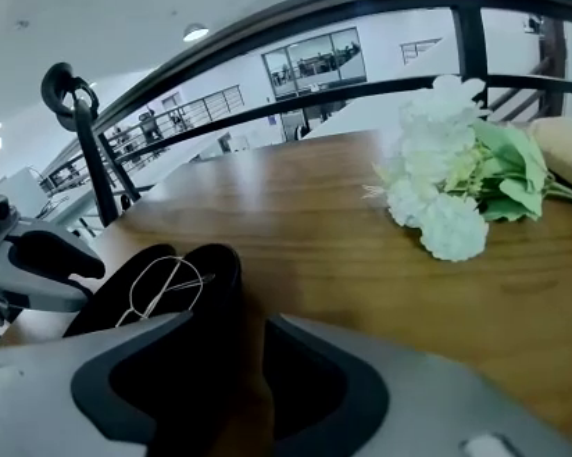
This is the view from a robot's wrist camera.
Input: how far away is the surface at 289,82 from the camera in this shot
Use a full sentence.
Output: From the lens, the surface at 289,82 is about 16.4 feet away.
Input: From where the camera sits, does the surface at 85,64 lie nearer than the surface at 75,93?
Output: no
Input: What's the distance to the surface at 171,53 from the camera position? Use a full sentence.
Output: Relative to the camera, the surface at 171,53 sits at a depth of 10.6 feet.
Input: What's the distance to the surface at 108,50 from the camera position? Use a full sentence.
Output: The surface at 108,50 sits 6.6 feet from the camera.
